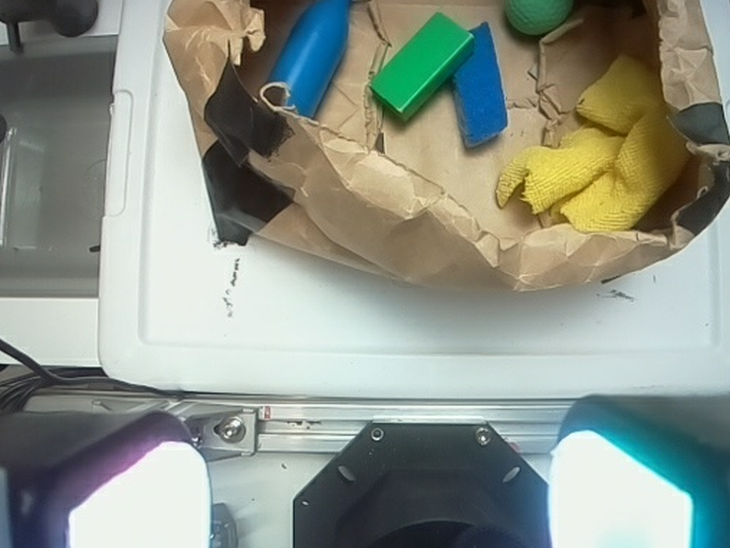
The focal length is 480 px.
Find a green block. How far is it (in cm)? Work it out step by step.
Pixel: (440, 46)
Edge pixels: (385, 105), (460, 26)
Size in the image = sqrt((460 - 385)^2 + (105 - 26)^2) = 109 px
Real size: about 6.6 cm
Depth = focal length * real size / size in the image = 480 * 6.6 / 109 = 29.1 cm
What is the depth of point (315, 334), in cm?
29.4
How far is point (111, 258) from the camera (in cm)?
30.0
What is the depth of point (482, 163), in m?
0.303
